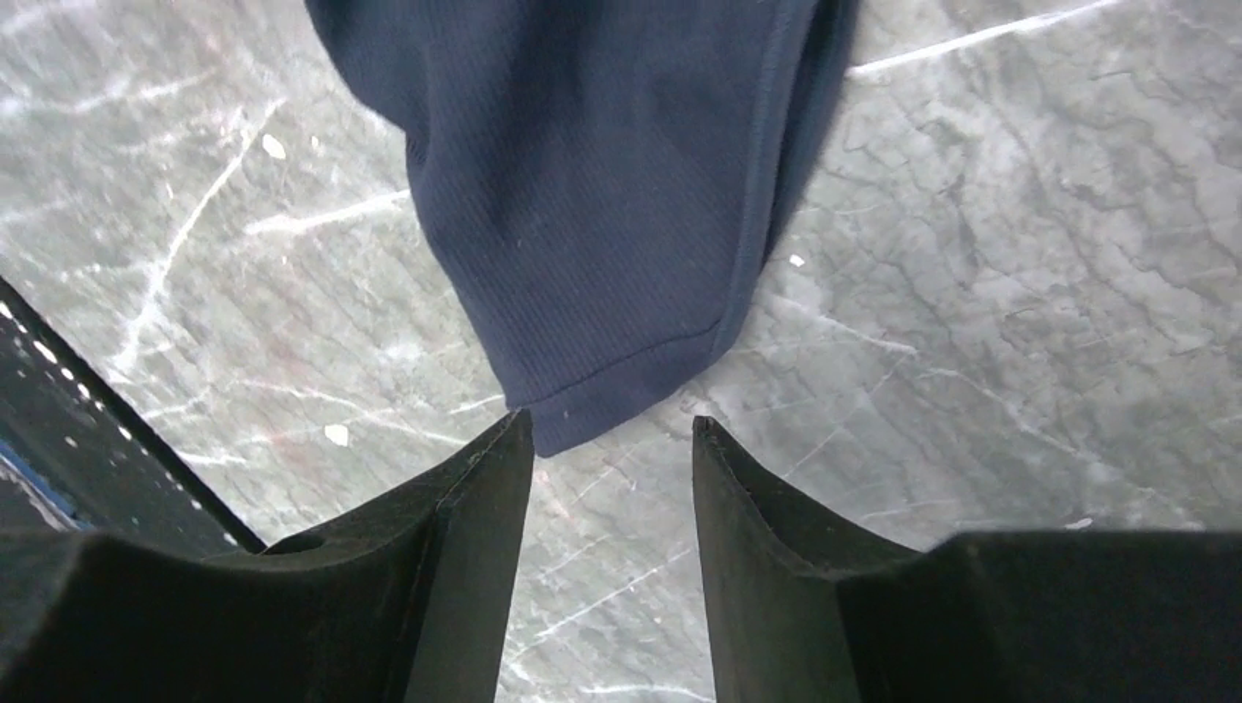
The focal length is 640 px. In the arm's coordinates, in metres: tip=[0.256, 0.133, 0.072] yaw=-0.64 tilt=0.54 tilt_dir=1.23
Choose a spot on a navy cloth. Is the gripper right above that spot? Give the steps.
Navy cloth: pixel (614, 120)
Spot straight below the gripper: (644, 352)
Gap right in the picture ≈ -0.009 m
Gap up in the picture ≈ 0.068 m
Picture right, in the arm's axes = (cos(yaw), sin(yaw)) = (cos(-0.64), sin(-0.64)) = (0.802, -0.597)
Picture up, in the arm's axes = (-sin(yaw), cos(yaw)) = (0.597, 0.802)
Move = gap right × picture right + gap up × picture up = -0.009 × (0.802, -0.597) + 0.068 × (0.597, 0.802) = (0.033, 0.060) m
New position = tip + move = (0.256, 0.133) + (0.033, 0.060) = (0.289, 0.193) m
Distance to move = √(0.033² + 0.060²) = 0.068 m
Lined up (within 0.02 m)? 0.068 ≥ 0.02, so no
